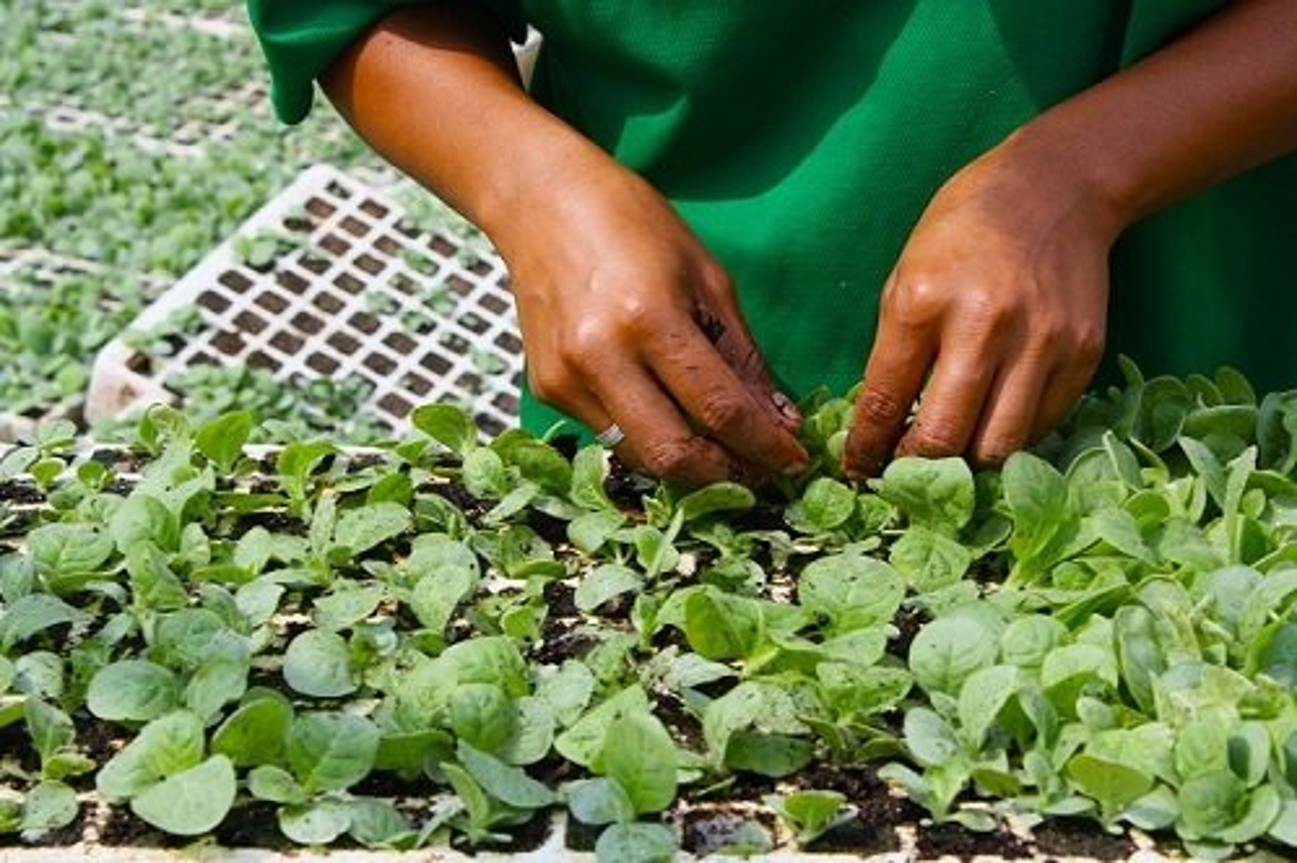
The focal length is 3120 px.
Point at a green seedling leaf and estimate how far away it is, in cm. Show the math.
Pixel: (191, 799)
Edge pixels: (141, 817), (232, 781)
Size in the image = √((232 − 141)² + (817 − 781)²) = 98 px
Real size ≈ 3.4 cm
Depth = focal length × real size / size in the image = 3120 × 3.4 / 98 = 108.2 cm
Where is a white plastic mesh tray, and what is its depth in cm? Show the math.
Pixel: (336, 308)
Edge pixels: (97, 360), (508, 308)
Size in the image = √((508 − 97)² + (360 − 308)²) = 414 px
Real size ≈ 28.9 cm
Depth = focal length × real size / size in the image = 3120 × 28.9 / 414 = 217.8 cm
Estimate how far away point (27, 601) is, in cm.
117.1
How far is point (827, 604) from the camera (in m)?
1.181
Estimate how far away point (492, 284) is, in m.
2.284
